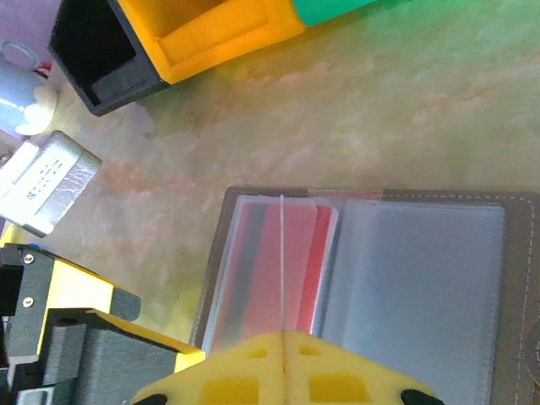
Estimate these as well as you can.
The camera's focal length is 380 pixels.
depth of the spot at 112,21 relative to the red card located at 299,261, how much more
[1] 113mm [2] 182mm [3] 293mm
2
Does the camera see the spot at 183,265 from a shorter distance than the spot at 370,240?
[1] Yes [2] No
2
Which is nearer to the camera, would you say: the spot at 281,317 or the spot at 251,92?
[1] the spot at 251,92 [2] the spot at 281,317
2
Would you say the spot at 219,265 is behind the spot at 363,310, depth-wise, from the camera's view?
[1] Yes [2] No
1
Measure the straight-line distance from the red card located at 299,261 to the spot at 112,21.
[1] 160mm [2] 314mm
2
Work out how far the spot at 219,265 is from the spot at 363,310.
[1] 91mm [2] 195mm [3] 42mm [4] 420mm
1
